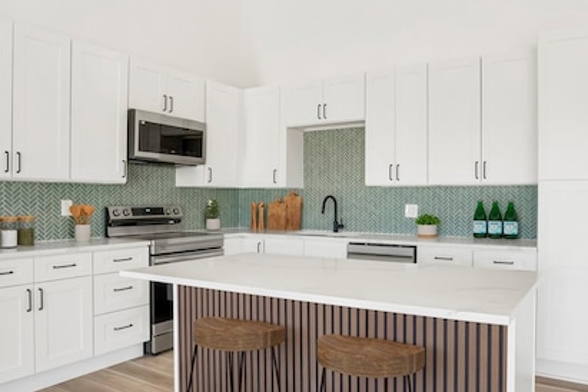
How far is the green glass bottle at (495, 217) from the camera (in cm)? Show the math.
Edge pixels: (495, 200), (495, 238)
Physical size ≈ 31.8 cm
Size in pixels = 238 − 200 = 38 px
Focal length ≈ 480 px
Distance from the camera = focal length × physical size / size in pixels = 480 × 31.8 / 38 = 401.7 cm
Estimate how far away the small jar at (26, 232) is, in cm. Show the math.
Edge pixels: (26, 215), (26, 246)
Physical size ≈ 22.0 cm
Size in pixels = 246 − 215 = 31 px
Distance from the camera = focal length × physical size / size in pixels = 480 × 22.0 / 31 = 340.6 cm
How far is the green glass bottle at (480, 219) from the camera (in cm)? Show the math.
Edge pixels: (480, 200), (480, 238)
Physical size ≈ 32.7 cm
Size in pixels = 238 − 200 = 38 px
Distance from the camera = focal length × physical size / size in pixels = 480 × 32.7 / 38 = 413.1 cm
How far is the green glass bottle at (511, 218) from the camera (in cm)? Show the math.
Edge pixels: (511, 201), (511, 239)
Physical size ≈ 31.5 cm
Size in pixels = 239 − 201 = 38 px
Distance from the camera = focal length × physical size / size in pixels = 480 × 31.5 / 38 = 397.9 cm
